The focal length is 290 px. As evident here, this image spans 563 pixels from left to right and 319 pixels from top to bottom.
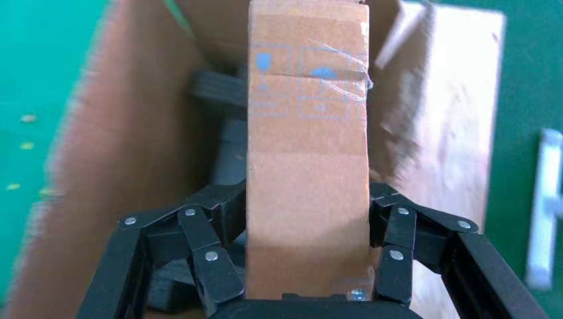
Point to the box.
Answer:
[307, 146]

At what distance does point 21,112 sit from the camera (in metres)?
0.467

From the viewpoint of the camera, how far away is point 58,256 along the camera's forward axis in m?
0.298

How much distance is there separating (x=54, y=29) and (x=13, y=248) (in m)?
0.357

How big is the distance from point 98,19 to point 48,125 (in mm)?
192

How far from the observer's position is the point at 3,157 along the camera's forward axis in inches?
18.20

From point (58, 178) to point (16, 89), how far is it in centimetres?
31.0

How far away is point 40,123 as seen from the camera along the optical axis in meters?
0.465

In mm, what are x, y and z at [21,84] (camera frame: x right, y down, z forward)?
(-428, -128, 469)

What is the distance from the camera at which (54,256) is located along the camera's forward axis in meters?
0.294

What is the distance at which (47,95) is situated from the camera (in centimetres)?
46.7

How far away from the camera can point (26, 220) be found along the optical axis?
454 mm

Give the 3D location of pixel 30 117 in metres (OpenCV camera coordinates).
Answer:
(-0.411, -0.073, 0.466)

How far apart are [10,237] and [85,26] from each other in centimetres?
35.7

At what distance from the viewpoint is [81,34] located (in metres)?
0.472
